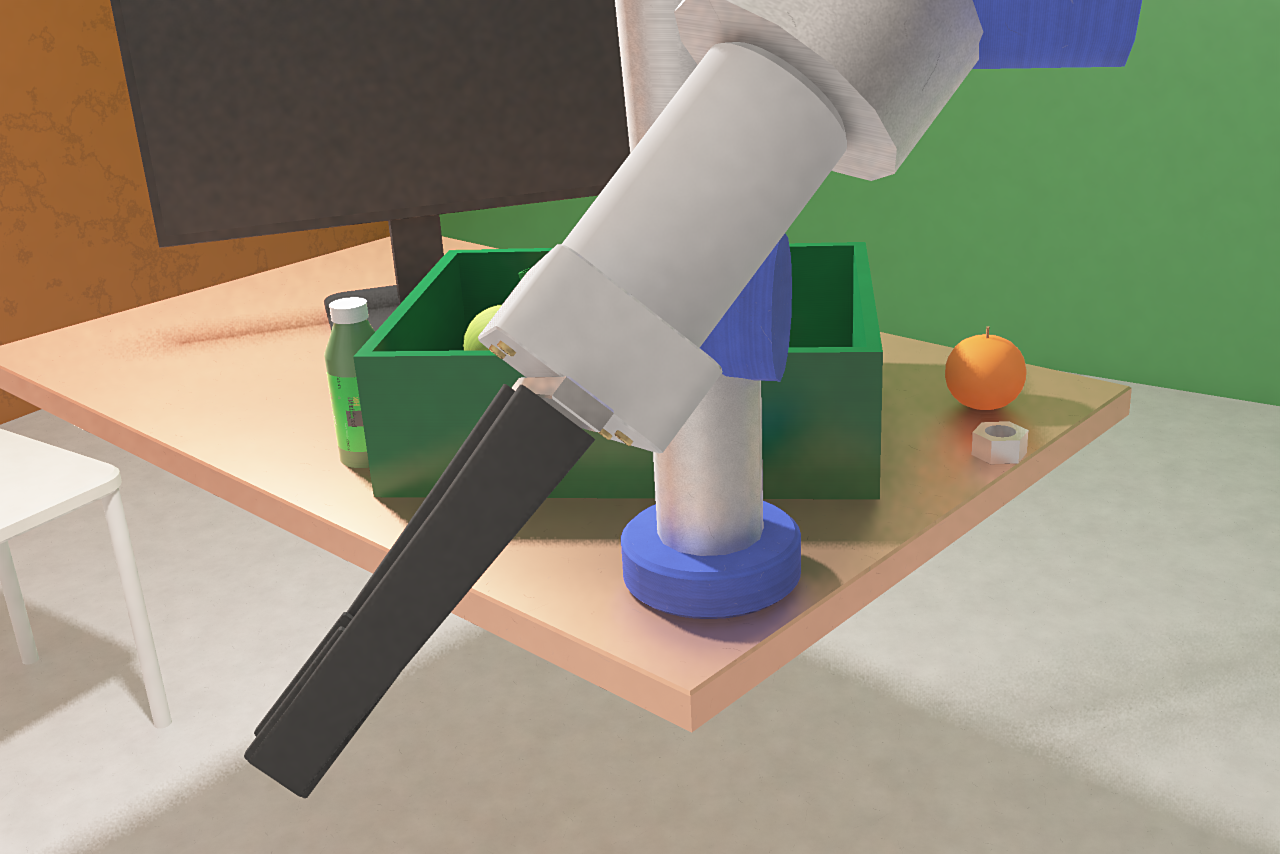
Question: Find the distance between the monitor seen at (368, 115) and the nut seen at (999, 442).
Answer: 76 cm

Question: Which is nearer to the camera, would you say: the monitor seen at (368, 115) or the nut seen at (999, 442)?
Answer: the nut

Question: From the camera, how far is the spot at (440, 209)?
Answer: 147 cm

Question: i need the depth for the spot at (1267, 308)
Answer: 311 cm

Question: Verify: the spot at (443, 601) has smaller depth from the camera than the spot at (439, 263). Reply YES or NO.
Answer: YES

Question: Checking: how far is the spot at (1167, 746) from my camera right now?
Answer: 201 cm

Question: How far back from the lens is the spot at (242, 696)?
Answer: 226 cm

